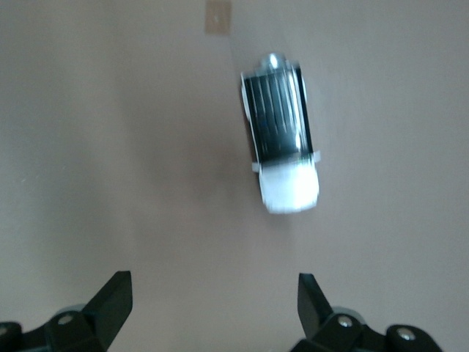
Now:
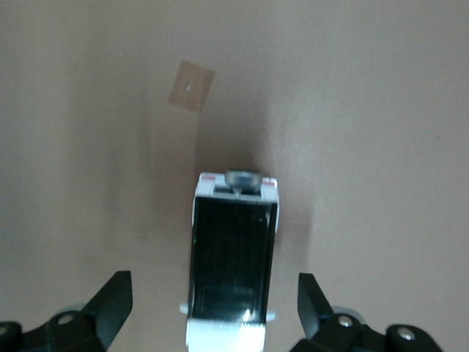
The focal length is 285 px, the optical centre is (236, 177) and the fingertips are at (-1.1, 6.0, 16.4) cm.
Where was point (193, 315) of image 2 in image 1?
[262, 158]
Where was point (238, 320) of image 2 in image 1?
[294, 150]
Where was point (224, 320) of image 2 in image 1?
[283, 155]
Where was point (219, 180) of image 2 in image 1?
[256, 69]
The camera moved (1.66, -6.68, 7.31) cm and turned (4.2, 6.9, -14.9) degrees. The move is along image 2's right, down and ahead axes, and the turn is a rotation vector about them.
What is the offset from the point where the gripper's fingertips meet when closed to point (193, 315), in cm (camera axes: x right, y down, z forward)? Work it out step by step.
Same point in image 1: (262, 158)
Lens distortion: small
With the camera's turn undone = (262, 158) rotated by (-4.2, -6.9, 14.9) degrees = (229, 182)
Parallax in y = 182 − 315 = -133 px
Pixels from centre = 182 − 177 = 5 px
Depth = (focal length × move down − pixels from centre × move ahead) / parallax = (285 × (-6.68) − 5 × 7.31) / (-133) = (-1903.8 − 36.55) / (-133) = -1940.35 / (-133) = 14.6 cm
Right of the camera = (x − centre x) × depth / focal length = (193 − 236) × 14.6 / 285 = -2.2 cm
Down from the camera = (y − centre y) × depth / focal length = (315 − 177) × 14.6 / 285 = 7.1 cm
From the fingertips = (right, down, depth) − fingertips = (-2.2, 7.1, 14.6) − (-1.1, 6.0, 16.4) = (-1.1, 1.1, -1.8) cm
Between the fingers? yes
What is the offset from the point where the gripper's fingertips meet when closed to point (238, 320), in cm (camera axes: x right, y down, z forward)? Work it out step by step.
Same point in image 1: (294, 150)
Lens distortion: small
With the camera's turn undone = (294, 150) rotated by (-4.2, -6.9, 14.9) degrees = (261, 182)
Parallax in y = 182 − 320 = -138 px
Pixels from centre = 182 − 177 = 5 px
Depth = (focal length × move down − pixels from centre × move ahead) / parallax = (285 × (-6.68) − 5 × 7.31) / (-138) = (-1903.8 − 36.55) / (-138) = -1940.35 / (-138) = 14.1 cm
Right of the camera = (x − centre x) × depth / focal length = (238 − 236) × 14.1 / 285 = 0.1 cm
Down from the camera = (y − centre y) × depth / focal length = (320 − 177) × 14.1 / 285 = 7.1 cm
From the fingertips = (right, down, depth) − fingertips = (0.1, 7.1, 14.1) − (-1.1, 6.0, 16.4) = (1.2, 1.1, -2.3) cm
Between the fingers? yes
